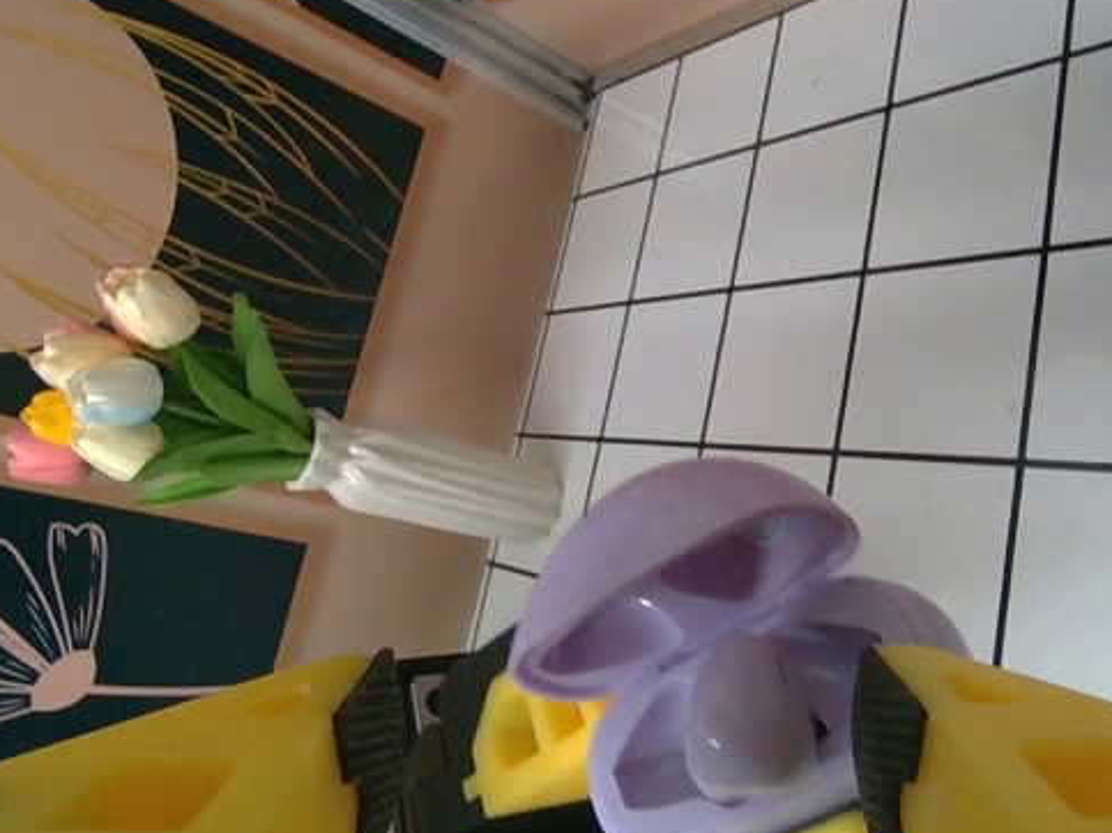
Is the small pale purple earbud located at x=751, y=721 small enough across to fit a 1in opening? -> yes
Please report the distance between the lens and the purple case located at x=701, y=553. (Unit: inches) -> I'd estimate 4.3in.
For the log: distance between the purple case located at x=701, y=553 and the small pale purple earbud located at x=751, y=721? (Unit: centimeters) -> It comes to 2.0cm.
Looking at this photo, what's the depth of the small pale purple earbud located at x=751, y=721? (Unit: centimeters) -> It's roughly 9.9cm from the lens.
